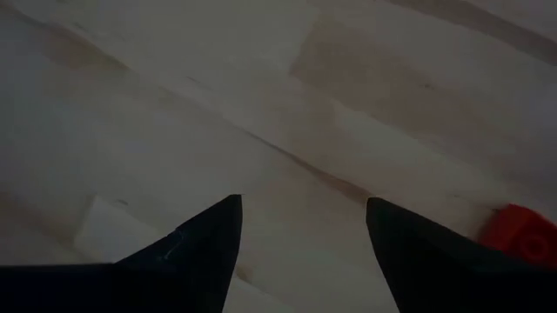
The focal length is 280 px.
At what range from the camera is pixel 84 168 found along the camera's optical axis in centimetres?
20.4

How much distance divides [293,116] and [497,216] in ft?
0.469

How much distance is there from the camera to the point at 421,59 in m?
0.180

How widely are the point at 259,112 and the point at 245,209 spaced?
0.217 ft

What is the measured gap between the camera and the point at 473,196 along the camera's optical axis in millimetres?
178

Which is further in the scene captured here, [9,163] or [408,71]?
[9,163]

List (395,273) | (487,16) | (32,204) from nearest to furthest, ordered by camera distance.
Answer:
1. (395,273)
2. (487,16)
3. (32,204)

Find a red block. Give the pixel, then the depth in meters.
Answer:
[521, 234], 0.160 meters

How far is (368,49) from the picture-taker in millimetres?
184

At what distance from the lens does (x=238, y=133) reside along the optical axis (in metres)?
0.193

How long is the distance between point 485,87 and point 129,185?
0.810 feet

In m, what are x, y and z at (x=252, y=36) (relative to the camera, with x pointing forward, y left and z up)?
(0.191, 0.019, 0.083)

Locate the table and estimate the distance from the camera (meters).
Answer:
(175, 96), 0.197 meters

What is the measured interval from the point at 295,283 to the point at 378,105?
131 millimetres

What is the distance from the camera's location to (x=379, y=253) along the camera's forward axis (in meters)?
0.096

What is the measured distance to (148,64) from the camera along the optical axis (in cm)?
19.9

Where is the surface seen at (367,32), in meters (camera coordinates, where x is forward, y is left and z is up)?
(0.184, -0.057, 0.082)

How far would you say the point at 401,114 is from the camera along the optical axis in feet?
0.597

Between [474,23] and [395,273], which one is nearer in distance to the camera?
[395,273]
